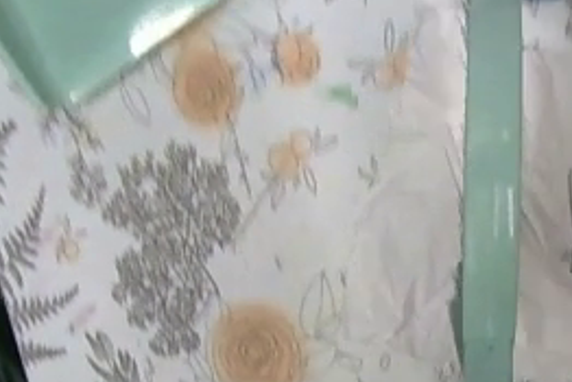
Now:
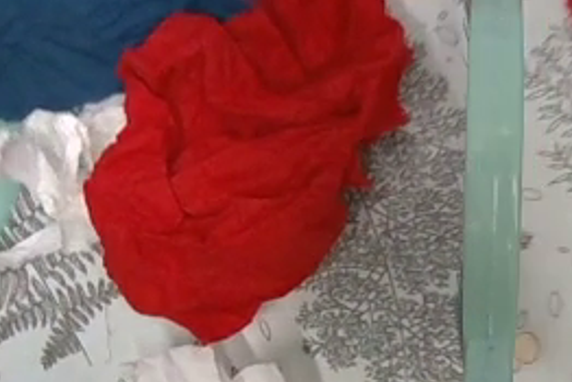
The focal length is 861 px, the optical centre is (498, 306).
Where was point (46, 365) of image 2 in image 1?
out of view
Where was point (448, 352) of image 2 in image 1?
out of view
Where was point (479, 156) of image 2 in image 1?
moved
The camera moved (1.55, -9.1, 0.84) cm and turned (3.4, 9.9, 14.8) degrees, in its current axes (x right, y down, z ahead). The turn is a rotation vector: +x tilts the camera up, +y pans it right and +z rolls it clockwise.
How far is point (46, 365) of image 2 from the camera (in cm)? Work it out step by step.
Match in image 1: out of view, so can't triangulate
Estimated depth ≈ 29.6 cm
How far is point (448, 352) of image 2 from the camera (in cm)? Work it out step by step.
Match in image 1: out of view, so can't triangulate
Estimated depth ≈ 29.8 cm
